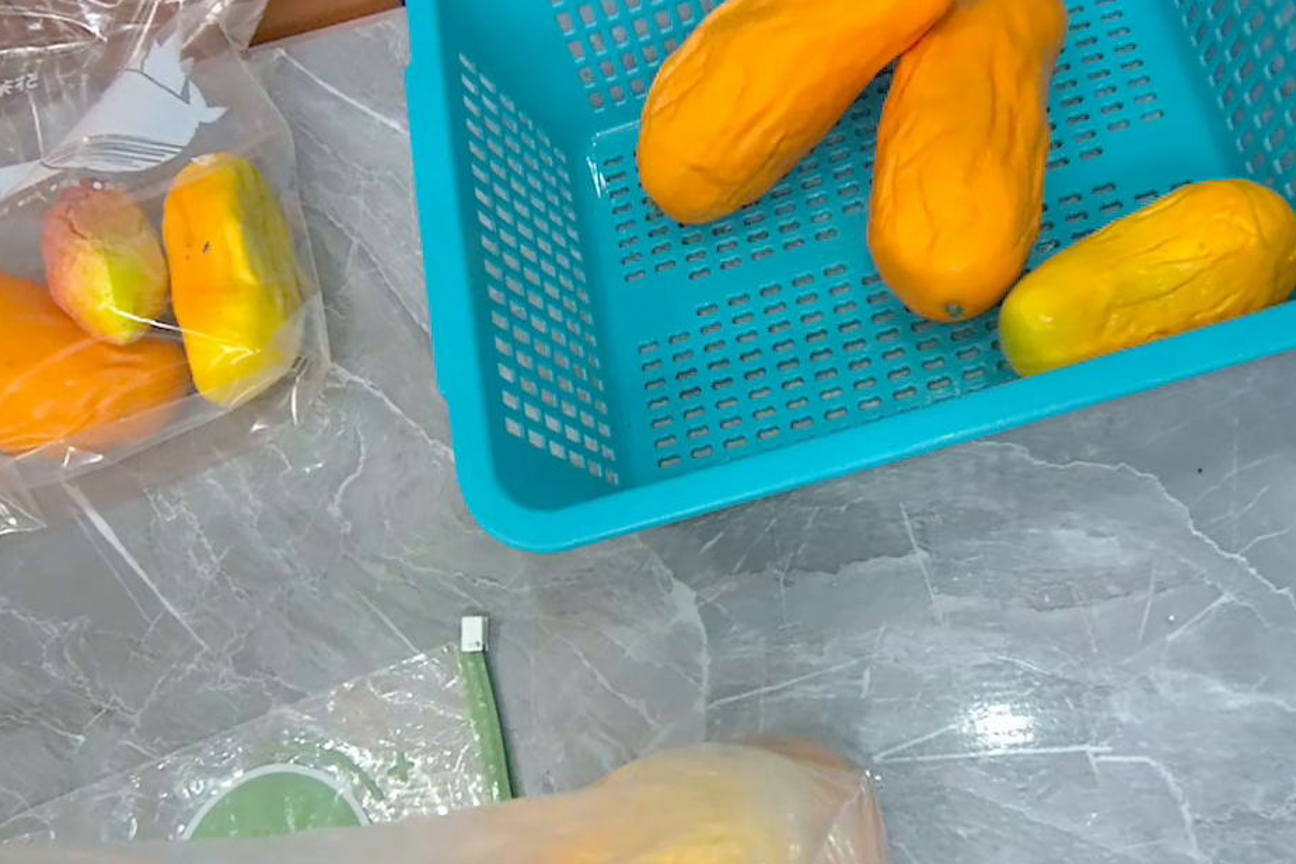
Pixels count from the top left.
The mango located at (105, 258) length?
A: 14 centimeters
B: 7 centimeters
B
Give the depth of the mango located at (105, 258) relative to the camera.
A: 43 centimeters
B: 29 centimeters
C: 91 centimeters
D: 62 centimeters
A
